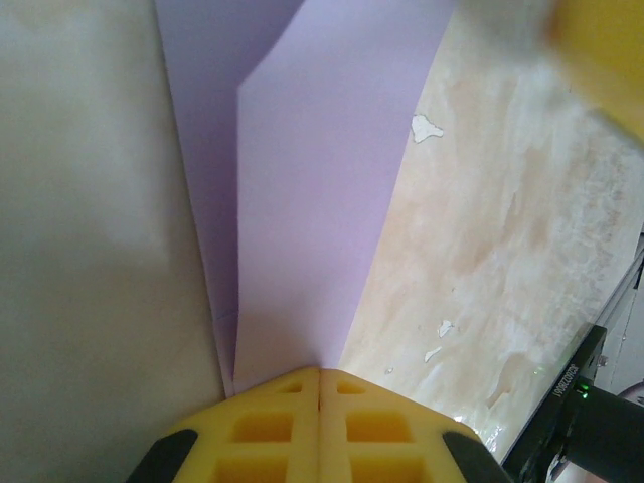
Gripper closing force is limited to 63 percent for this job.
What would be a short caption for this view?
Yellow gripper at folded purple paper
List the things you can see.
Folded purple sheet, yellow gripper fingers, worn pale surface, blurry yellow object, black equipment
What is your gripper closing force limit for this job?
63 percent
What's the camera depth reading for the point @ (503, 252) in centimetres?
16.1 centimeters
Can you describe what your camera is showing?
Yellow gripper fingers are closed at the end of a folded purple sheet on a worn, pale surface, with a blurry yellow object at the upper right and black equipment at the lower right.
